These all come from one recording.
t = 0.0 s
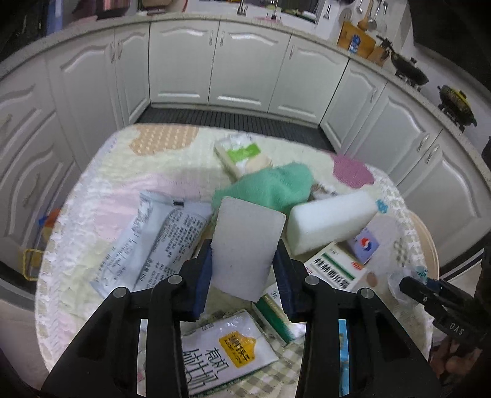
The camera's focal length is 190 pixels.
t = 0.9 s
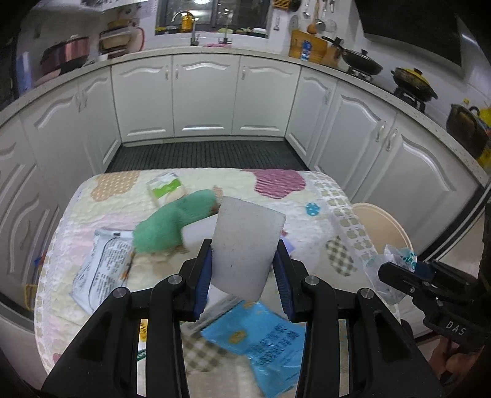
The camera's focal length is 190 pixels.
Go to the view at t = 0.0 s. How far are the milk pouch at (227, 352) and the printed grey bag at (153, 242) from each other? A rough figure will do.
about 10 cm
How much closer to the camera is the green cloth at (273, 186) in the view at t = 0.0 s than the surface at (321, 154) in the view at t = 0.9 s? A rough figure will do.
93 cm
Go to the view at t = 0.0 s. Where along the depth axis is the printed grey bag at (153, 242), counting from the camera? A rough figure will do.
about 14 cm
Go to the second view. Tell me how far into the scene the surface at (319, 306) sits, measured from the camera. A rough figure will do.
about 6 cm
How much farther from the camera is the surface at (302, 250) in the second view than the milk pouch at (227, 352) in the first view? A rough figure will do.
17 cm
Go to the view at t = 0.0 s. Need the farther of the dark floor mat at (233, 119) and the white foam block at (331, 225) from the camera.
the dark floor mat
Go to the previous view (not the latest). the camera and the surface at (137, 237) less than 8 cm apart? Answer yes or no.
no
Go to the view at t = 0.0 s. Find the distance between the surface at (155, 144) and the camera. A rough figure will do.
about 25 cm
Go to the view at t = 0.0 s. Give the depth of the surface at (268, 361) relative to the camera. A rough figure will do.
about 10 cm
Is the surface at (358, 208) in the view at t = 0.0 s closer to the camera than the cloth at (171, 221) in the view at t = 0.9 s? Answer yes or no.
yes
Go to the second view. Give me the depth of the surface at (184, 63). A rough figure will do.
about 97 cm
